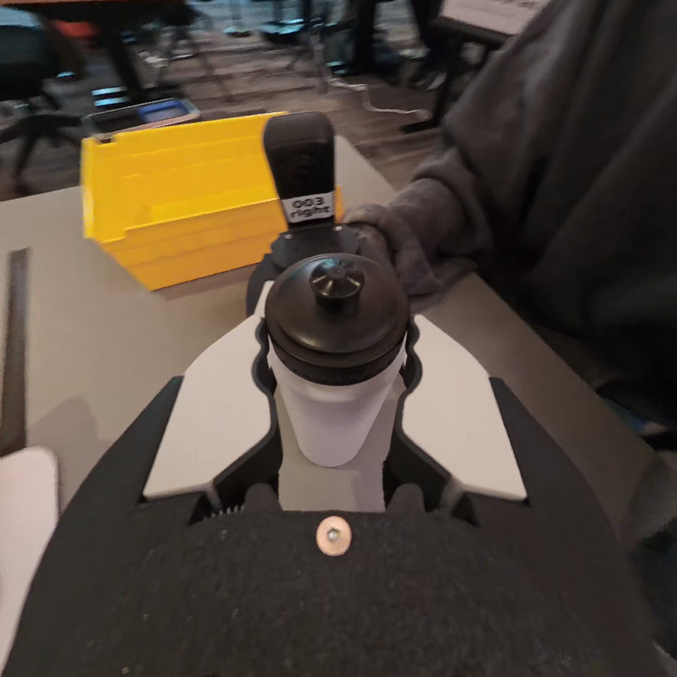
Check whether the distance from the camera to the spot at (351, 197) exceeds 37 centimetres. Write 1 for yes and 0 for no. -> 1
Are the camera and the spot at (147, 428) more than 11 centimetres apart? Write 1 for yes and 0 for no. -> 0
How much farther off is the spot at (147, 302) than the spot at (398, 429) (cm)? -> Around 30.2 centimetres.
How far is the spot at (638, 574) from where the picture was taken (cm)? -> Around 25.3 centimetres.
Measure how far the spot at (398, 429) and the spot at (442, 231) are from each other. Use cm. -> Around 38.9 centimetres.
